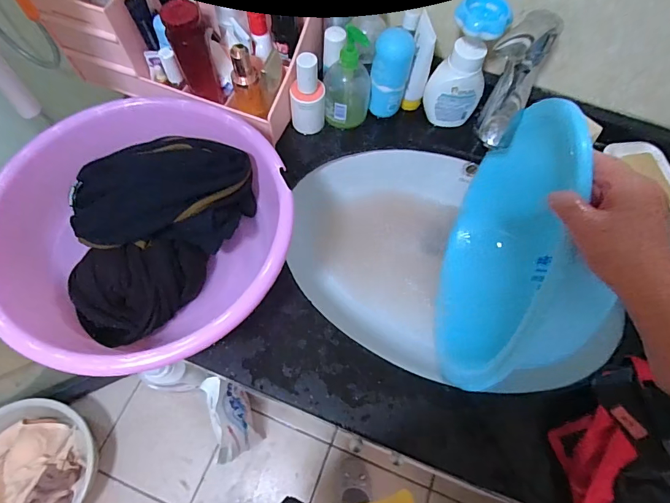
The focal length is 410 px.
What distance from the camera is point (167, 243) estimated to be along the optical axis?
18.32 inches

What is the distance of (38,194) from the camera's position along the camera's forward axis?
0.484m

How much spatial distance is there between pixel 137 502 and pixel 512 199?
1.196 meters

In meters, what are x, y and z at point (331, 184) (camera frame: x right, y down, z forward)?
(-0.007, -0.111, 0.680)

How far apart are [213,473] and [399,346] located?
0.859 metres

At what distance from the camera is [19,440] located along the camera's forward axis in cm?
108.0

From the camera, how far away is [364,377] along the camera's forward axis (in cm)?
48.3

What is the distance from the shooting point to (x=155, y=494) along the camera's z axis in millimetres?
1091

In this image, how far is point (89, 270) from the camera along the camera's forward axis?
1.495 ft

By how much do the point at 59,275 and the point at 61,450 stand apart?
2.869 feet

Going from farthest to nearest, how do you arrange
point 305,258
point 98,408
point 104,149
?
point 98,408, point 305,258, point 104,149

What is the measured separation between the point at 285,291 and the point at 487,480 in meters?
0.314

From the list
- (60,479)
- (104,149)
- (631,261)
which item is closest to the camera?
(631,261)

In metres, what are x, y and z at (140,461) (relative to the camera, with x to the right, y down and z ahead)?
(-0.538, 0.581, 1.125)

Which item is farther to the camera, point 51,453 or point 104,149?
point 51,453

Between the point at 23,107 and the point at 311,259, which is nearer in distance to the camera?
the point at 23,107

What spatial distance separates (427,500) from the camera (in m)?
1.076

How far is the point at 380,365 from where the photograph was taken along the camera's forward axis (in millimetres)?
488

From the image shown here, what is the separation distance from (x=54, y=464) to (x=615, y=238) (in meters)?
1.359

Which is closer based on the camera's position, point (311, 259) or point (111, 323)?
point (111, 323)

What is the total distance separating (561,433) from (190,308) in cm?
45.3

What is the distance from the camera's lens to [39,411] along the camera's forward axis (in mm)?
1111

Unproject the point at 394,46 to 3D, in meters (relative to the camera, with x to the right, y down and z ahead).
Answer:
(0.081, -0.277, 0.551)
